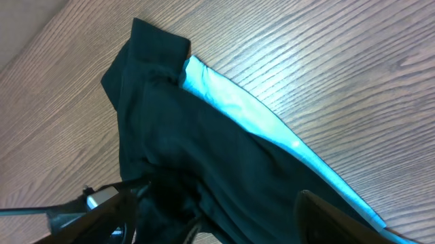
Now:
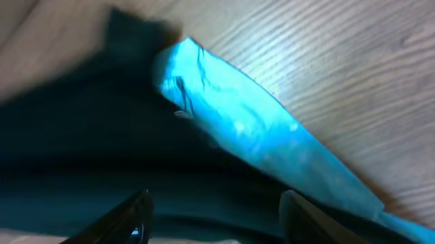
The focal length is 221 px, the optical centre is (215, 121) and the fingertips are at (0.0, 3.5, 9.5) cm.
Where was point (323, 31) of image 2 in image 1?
[323, 52]
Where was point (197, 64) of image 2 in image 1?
[201, 80]
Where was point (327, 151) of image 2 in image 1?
[328, 168]
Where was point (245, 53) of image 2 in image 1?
[248, 71]
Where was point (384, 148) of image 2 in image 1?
[384, 166]
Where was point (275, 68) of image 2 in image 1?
[277, 86]
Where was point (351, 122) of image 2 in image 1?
[351, 139]
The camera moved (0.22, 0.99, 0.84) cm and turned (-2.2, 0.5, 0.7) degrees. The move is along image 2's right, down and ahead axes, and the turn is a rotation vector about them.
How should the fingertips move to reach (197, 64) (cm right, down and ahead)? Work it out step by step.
Same point in image 1: (201, 80)
Lens distortion: small
Without the rotation = (201, 80) rotated by (2.2, -0.5, -0.7) degrees = (198, 71)
Shift in y = 71 - 64 = 7 px, too small to triangulate
Depth ~ 32.3 cm
Right of the camera = (x - centre x) * depth / focal length = (197 - 215) * 32.3 / 221 = -2.6 cm
Down from the camera = (y - centre y) * depth / focal length = (64 - 121) * 32.3 / 221 = -8.3 cm
From the fingertips = (right, down, depth) - fingertips = (-2.6, -8.3, 32.3) - (0.0, 3.5, 9.5) = (-2.6, -11.8, 22.8) cm
Between the fingers? no
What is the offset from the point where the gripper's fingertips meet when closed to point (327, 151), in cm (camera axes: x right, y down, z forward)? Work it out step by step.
Same point in image 1: (328, 168)
Lens distortion: small
Without the rotation = (328, 168) rotated by (2.2, -0.5, -0.7) degrees = (325, 158)
Shift in y = 158 - 151 = 7 px, too small to triangulate
Depth ~ 28.5 cm
Right of the camera = (x - centre x) * depth / focal length = (327 - 215) * 28.5 / 221 = 14.4 cm
Down from the camera = (y - centre y) * depth / focal length = (151 - 121) * 28.5 / 221 = 3.9 cm
From the fingertips = (right, down, depth) - fingertips = (14.4, 3.9, 28.5) - (0.0, 3.5, 9.5) = (14.4, 0.4, 19.0) cm
Between the fingers? no
